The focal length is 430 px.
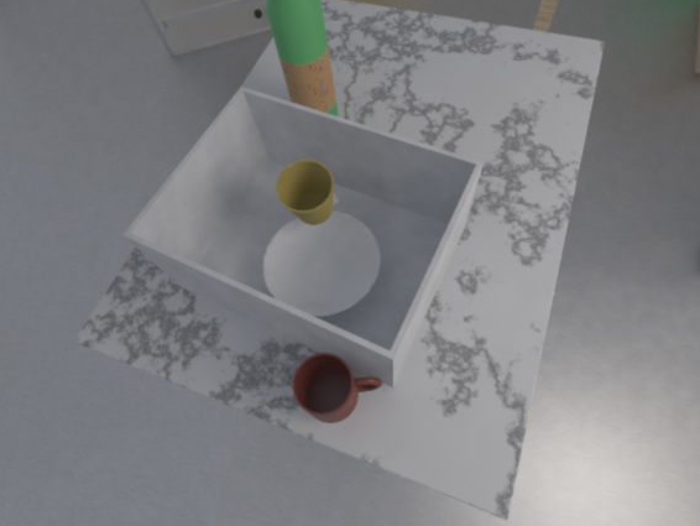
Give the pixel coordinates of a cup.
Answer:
[307, 191]

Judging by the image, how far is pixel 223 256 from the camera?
74.8cm

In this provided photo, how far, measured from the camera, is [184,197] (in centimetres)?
65.6

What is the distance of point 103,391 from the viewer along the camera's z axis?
1.464 meters

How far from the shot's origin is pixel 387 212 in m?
0.759

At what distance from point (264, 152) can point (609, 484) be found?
1.297 metres

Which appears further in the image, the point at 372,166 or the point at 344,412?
the point at 372,166

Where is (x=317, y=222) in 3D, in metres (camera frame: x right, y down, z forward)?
(-0.051, -0.063, 0.660)

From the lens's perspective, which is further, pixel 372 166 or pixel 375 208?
pixel 375 208

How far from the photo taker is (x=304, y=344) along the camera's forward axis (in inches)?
25.91

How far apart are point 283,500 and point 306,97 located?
1.123 metres

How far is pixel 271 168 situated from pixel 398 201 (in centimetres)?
26.0

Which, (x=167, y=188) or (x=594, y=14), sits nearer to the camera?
(x=167, y=188)

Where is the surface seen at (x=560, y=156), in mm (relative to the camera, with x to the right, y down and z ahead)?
(386, -195, 782)

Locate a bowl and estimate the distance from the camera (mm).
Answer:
(322, 264), 720 mm

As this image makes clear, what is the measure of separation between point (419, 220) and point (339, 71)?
1.371 ft

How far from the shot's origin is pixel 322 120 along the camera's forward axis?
0.658m

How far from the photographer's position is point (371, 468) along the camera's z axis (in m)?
1.280

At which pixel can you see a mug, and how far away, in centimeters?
(329, 388), 62.9 centimeters

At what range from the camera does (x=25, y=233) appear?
70.88 inches
